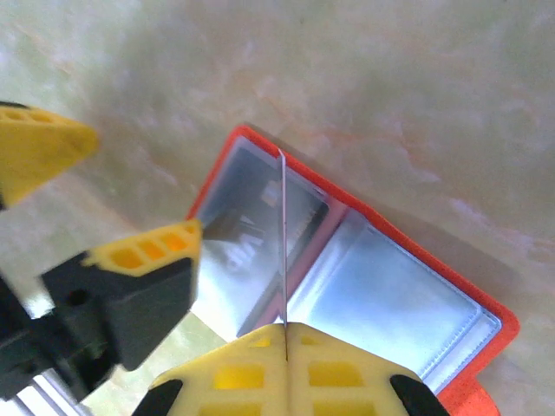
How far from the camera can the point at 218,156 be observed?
178 millimetres

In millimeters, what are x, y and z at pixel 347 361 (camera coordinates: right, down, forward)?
(14, 32, 71)

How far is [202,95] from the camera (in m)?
0.177

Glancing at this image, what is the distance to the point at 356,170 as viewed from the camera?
0.152m

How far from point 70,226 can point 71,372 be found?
0.464ft

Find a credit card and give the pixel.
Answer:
(283, 243)

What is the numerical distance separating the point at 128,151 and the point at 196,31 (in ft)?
0.260

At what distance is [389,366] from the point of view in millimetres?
67

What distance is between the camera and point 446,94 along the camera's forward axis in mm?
135

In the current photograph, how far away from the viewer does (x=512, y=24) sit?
0.124 m

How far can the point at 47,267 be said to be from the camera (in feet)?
0.804

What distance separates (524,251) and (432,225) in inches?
1.38

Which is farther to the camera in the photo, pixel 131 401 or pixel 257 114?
pixel 131 401

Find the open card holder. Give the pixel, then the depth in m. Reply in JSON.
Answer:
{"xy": [390, 287], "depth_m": 0.145}

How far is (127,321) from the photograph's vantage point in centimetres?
11.8

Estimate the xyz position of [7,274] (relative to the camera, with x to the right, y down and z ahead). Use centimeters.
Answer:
(-21.6, 5.2, 26.5)

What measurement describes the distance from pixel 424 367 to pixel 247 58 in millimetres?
165

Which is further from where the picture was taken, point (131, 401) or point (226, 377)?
point (131, 401)

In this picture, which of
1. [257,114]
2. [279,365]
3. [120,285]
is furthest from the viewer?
[257,114]
